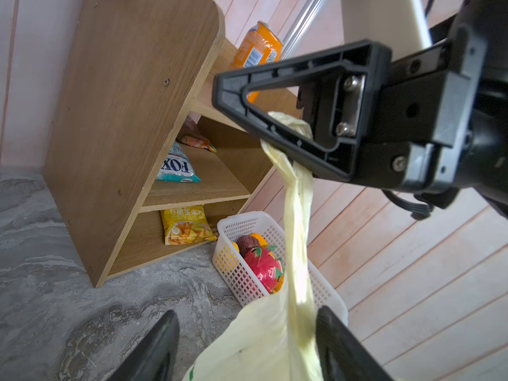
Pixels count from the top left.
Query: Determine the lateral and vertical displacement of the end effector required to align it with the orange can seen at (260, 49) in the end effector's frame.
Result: 1.0 inches to the right, 5.1 inches up
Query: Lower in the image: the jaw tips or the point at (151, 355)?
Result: The point at (151, 355)
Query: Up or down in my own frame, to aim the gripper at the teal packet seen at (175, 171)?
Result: Down
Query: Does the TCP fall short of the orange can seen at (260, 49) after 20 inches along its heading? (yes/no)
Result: No
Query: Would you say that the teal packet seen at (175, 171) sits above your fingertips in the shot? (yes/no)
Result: Yes
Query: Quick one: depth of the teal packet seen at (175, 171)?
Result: 14.1 inches
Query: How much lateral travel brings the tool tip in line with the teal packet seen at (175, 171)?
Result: 4.5 inches to the left
